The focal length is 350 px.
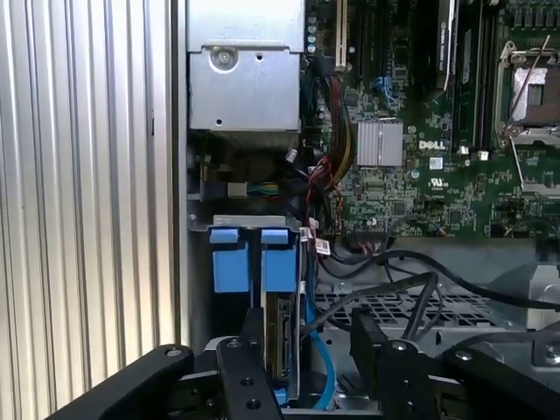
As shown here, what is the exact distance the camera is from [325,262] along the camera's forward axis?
36.6 cm

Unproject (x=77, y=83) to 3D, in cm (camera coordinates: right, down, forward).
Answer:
(-20.8, -13.5, 35.3)

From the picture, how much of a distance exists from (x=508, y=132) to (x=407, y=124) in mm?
101

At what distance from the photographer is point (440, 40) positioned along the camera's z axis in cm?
26.7

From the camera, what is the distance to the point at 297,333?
0.762ft

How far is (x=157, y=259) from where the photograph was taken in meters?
0.372

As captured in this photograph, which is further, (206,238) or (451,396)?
(206,238)

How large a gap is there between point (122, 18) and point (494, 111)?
38.6 centimetres

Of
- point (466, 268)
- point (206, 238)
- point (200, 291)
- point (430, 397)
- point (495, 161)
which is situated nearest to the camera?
point (430, 397)

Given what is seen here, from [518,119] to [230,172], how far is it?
0.289 meters

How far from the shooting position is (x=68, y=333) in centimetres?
37.4

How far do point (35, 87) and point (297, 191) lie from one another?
297mm

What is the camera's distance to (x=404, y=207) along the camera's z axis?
1.145 ft

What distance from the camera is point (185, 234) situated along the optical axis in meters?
0.205

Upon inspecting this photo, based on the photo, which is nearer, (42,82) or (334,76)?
(334,76)

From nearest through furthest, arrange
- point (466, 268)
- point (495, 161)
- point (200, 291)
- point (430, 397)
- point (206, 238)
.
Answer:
point (430, 397) < point (206, 238) < point (200, 291) < point (495, 161) < point (466, 268)

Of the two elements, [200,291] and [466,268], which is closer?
[200,291]

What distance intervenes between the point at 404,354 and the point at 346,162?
0.196 meters

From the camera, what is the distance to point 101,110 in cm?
35.6

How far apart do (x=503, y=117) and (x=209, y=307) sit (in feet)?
1.092

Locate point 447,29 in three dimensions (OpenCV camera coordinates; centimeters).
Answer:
(13.1, -14.4, 26.6)

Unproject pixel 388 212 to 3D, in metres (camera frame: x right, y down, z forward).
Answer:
(0.110, -0.003, 0.349)

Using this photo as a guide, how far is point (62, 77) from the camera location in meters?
0.352
